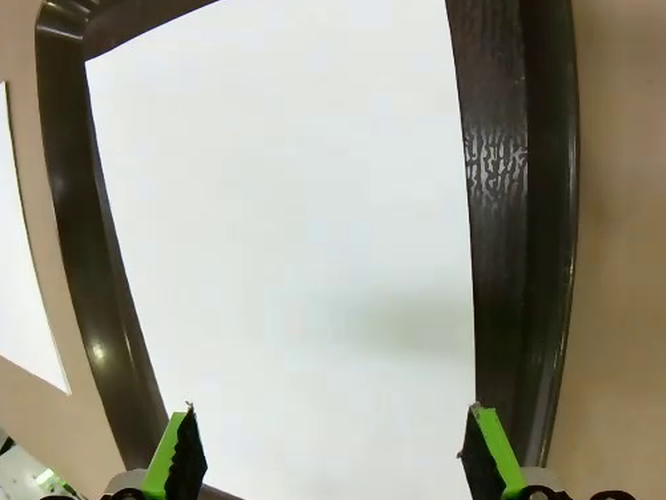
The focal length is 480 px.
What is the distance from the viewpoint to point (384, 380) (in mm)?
210

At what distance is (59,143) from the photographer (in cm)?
26.2

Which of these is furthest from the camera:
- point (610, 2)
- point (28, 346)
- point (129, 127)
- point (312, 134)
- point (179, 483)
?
point (28, 346)

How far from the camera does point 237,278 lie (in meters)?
0.24

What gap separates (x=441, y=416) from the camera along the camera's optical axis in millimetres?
200

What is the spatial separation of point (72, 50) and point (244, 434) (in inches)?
10.25

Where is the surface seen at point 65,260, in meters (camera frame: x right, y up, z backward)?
(-0.173, -0.005, -0.279)

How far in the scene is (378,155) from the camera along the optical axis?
183 millimetres

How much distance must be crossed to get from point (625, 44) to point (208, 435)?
307 mm

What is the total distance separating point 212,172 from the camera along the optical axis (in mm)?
226

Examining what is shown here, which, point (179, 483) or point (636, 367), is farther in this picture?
point (636, 367)

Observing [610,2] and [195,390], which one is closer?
[610,2]

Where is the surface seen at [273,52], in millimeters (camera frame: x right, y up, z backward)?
(-25, 84, -192)

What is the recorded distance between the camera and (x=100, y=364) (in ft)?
0.99

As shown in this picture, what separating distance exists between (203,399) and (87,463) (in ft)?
0.93

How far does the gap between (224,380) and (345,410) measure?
7.9 centimetres

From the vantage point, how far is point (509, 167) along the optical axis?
0.16 meters

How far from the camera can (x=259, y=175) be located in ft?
0.70

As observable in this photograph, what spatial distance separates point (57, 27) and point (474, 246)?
0.883 feet

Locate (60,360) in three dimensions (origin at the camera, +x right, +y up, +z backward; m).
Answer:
(-0.255, -0.100, -0.392)

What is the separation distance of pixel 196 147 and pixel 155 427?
0.704 feet

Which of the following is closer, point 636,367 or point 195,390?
point 636,367

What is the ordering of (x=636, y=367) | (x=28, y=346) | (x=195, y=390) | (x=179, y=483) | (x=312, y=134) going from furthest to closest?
(x=28, y=346) > (x=195, y=390) > (x=312, y=134) > (x=636, y=367) > (x=179, y=483)
